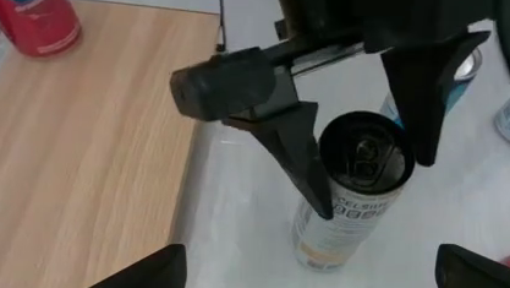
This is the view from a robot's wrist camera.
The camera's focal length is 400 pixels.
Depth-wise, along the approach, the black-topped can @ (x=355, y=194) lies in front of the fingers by 9.7 cm.
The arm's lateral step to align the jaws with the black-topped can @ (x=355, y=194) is 3.3 cm to the right.
